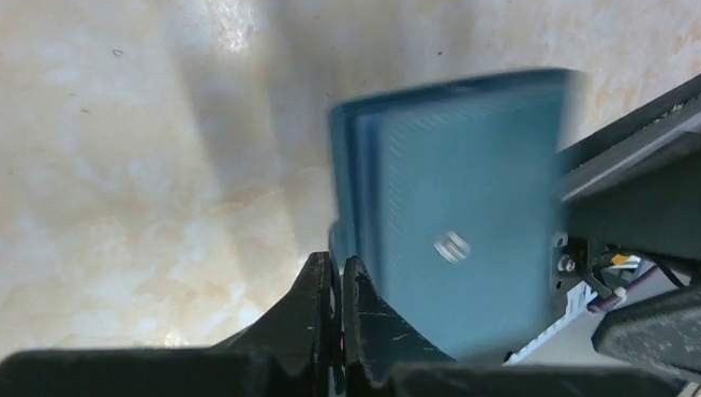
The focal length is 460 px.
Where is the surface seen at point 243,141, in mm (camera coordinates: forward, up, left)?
(192, 24, 44)

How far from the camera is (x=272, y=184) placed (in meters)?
0.205

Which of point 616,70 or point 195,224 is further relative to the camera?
point 616,70

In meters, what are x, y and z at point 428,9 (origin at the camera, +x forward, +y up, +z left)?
(0.221, 0.089, -0.036)

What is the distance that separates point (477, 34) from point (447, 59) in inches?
0.88

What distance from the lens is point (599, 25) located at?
295 millimetres

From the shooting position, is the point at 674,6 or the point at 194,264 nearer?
the point at 194,264

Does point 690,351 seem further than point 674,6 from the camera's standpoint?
No

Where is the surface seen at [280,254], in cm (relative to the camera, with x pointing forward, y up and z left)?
(22.1, -2.7, 3.4)

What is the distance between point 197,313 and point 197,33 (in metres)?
0.119

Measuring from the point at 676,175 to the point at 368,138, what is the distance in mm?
110

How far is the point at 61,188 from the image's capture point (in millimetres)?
160

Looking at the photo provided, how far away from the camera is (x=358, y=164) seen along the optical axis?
0.137 metres

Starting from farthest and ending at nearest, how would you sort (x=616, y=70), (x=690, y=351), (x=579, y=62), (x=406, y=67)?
1. (x=616, y=70)
2. (x=579, y=62)
3. (x=406, y=67)
4. (x=690, y=351)

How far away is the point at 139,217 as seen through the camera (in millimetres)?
178

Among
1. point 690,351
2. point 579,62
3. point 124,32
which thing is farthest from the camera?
point 579,62

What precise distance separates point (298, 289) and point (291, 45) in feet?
0.379

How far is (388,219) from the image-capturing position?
0.463ft

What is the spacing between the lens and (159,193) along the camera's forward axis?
7.06 inches

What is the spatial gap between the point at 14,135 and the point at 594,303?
446 mm

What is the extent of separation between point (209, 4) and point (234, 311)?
133mm

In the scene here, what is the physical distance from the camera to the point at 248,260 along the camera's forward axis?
21.1cm

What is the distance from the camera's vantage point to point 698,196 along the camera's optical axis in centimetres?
16.1
